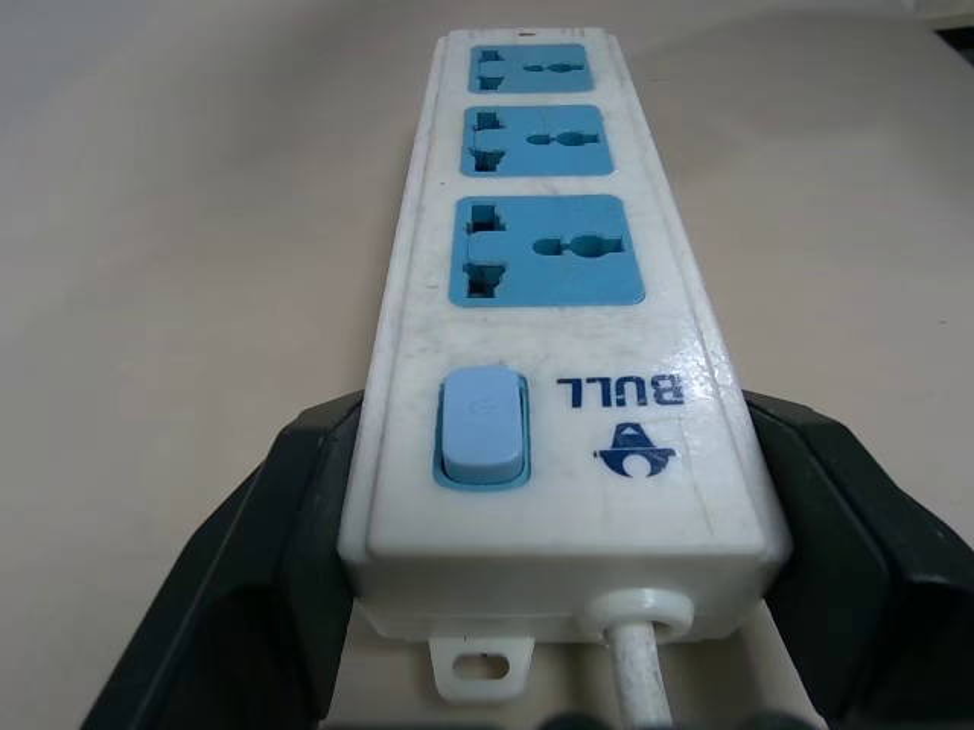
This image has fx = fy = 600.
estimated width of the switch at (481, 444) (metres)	0.01
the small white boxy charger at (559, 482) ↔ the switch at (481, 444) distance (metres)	0.01
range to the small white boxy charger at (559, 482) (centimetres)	8
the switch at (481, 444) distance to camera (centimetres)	8
